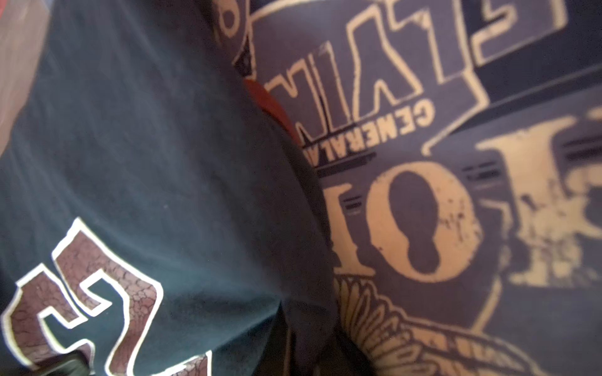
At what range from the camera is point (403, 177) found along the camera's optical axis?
0.07m

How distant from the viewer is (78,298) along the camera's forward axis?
0.13 meters

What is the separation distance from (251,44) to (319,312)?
98 mm

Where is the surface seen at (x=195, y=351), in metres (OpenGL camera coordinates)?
(-0.055, -0.086, -0.115)

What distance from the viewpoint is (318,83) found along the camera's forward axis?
0.08m

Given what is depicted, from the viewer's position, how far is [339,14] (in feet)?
0.23

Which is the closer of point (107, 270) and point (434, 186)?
point (434, 186)

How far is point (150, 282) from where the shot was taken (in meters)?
0.11

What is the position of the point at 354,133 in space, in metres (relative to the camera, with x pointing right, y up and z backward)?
(0.021, 0.017, -0.076)

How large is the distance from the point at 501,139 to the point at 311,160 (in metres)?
0.06

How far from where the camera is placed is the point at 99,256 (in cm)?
11.4

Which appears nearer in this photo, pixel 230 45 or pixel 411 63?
pixel 411 63

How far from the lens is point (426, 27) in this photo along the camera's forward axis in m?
0.06

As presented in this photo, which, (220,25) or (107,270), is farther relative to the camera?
(107,270)

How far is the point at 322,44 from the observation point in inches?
2.97

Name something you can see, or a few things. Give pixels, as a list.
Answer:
- navy cloth (146, 163)

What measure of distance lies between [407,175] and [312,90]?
4.5 centimetres
